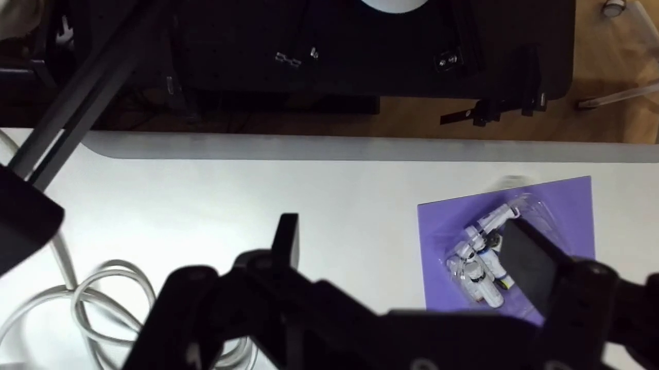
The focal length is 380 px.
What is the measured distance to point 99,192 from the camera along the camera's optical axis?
0.47 meters

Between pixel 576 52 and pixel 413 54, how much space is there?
1.28m

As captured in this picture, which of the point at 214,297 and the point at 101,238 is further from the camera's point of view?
the point at 101,238

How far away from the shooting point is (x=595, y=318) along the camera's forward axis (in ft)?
0.28

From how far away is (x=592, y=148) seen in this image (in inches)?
25.12

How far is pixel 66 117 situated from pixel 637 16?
6.148 feet

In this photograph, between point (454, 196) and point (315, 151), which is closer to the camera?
point (315, 151)

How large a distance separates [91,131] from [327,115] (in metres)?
0.82

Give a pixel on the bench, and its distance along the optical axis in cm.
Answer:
[350, 205], 54.4 cm

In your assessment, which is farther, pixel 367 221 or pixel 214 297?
pixel 367 221

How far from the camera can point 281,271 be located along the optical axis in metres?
0.11

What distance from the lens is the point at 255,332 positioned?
0.12 meters

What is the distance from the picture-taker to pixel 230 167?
0.50m

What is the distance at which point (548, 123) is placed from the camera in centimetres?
142.3

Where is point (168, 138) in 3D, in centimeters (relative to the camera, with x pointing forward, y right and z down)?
(47.7, -20.6, -6.1)

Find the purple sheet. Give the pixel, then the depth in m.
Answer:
(579, 208), 0.641 m

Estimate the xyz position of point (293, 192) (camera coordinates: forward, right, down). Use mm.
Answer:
(522, -53, 9)

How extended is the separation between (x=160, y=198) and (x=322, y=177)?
8.39 inches

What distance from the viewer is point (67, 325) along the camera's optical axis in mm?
470
